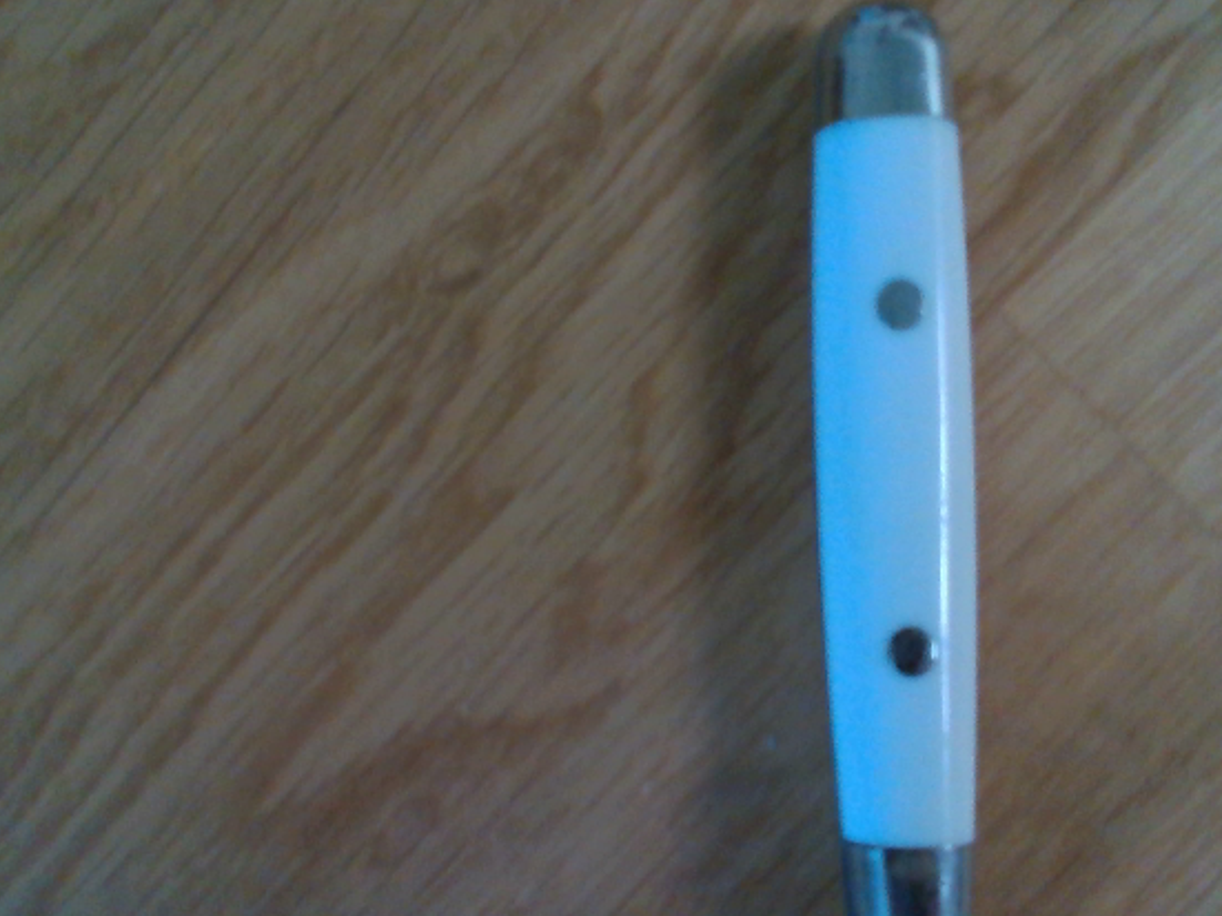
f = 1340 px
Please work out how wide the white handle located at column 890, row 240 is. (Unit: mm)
15
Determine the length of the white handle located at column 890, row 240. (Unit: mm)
73
